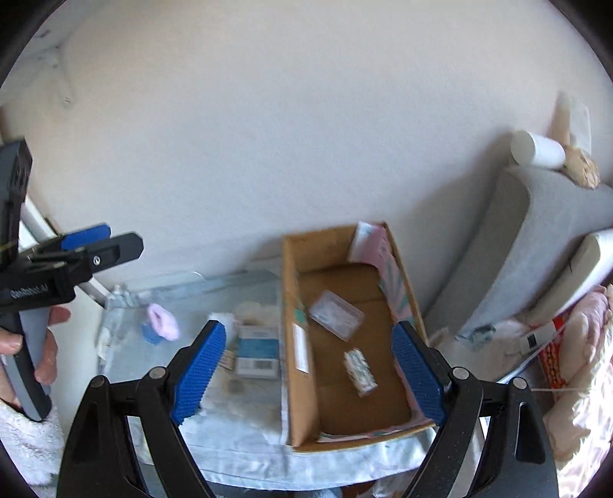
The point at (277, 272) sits 444 millimetres from the camera.
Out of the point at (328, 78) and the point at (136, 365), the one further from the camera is the point at (136, 365).
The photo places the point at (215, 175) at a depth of 292 millimetres.
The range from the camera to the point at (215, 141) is 252 millimetres.
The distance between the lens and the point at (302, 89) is 212 millimetres.
